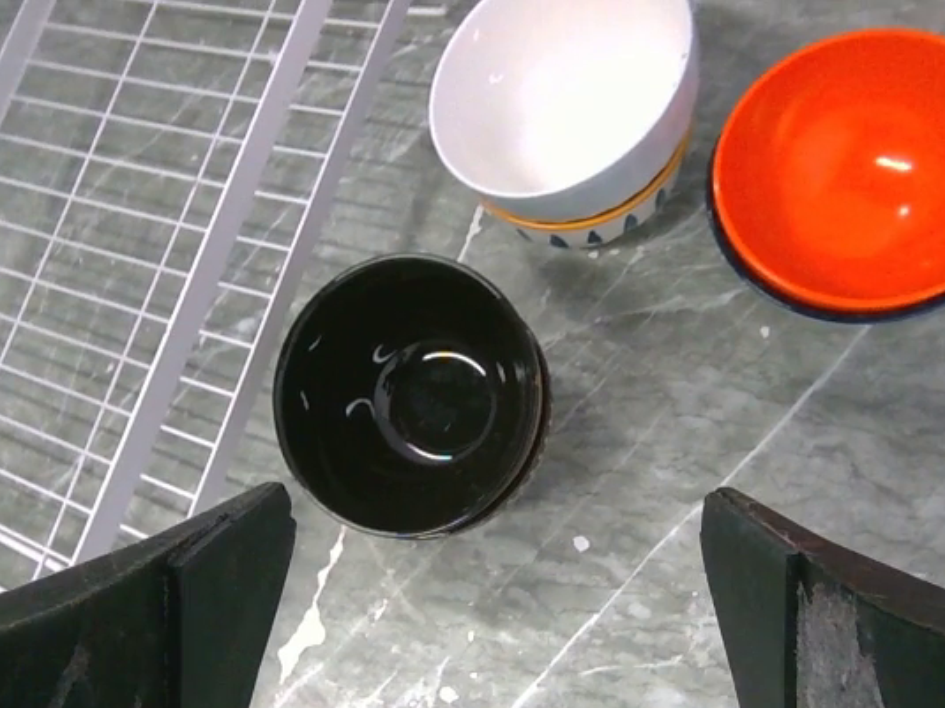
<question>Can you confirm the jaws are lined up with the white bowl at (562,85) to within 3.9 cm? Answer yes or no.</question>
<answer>Yes</answer>
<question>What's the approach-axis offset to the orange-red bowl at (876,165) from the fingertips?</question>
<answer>Approx. 179 mm</answer>
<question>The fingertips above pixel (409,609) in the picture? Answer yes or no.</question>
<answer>Yes</answer>
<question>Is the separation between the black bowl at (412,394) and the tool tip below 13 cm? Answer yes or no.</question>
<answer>No</answer>
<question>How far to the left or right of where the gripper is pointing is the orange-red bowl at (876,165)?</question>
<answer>Right 149 mm</answer>
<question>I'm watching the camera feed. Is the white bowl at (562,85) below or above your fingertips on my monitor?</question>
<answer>Above</answer>
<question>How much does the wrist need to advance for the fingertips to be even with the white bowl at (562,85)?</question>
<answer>Approx. 223 mm</answer>
